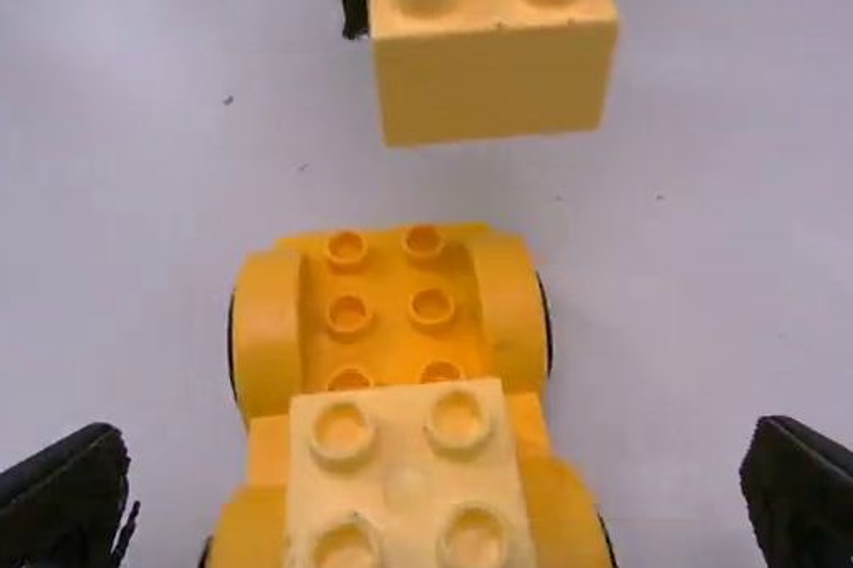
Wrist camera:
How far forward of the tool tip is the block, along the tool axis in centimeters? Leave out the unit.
1.5
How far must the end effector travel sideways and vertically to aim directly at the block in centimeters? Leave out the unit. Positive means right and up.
(+0.6, +5.4)
